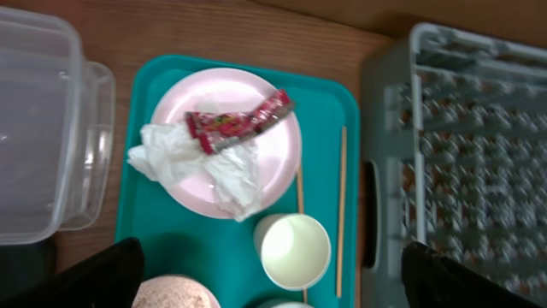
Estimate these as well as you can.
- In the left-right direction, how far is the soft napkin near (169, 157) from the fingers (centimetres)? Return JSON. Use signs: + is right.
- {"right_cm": -11.5}
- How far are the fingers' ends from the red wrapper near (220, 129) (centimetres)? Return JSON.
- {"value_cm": 23.6}
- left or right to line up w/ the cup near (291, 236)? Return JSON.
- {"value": "right"}
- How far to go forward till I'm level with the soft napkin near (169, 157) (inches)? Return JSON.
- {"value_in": 7.9}
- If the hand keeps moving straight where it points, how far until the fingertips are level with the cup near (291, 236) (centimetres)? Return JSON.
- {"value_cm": 16.1}
